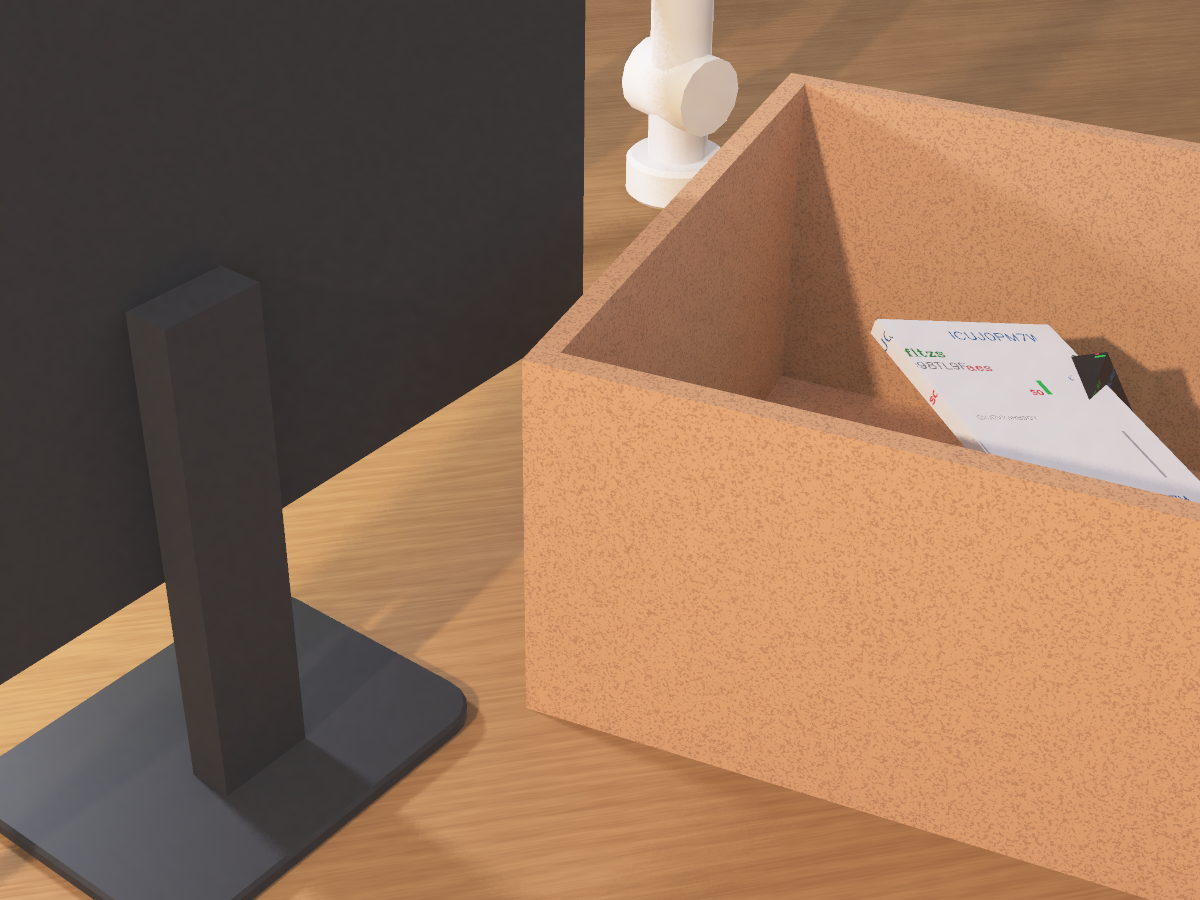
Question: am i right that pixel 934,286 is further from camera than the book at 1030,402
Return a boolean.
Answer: true

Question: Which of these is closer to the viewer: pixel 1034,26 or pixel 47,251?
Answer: Of pixel 1034,26 and pixel 47,251, the lower depth value goes to pixel 47,251.

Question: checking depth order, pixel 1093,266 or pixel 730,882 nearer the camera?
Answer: Comparing how far pixel 1093,266 and pixel 730,882 are from the camera, the nearer is pixel 730,882.

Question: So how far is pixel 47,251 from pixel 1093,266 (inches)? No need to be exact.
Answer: The vector from pixel 47,251 to pixel 1093,266 has a length of 26 inches.

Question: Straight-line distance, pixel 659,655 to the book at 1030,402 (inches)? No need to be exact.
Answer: Pixel 659,655 and the book at 1030,402 sit about 10 inches from each other.

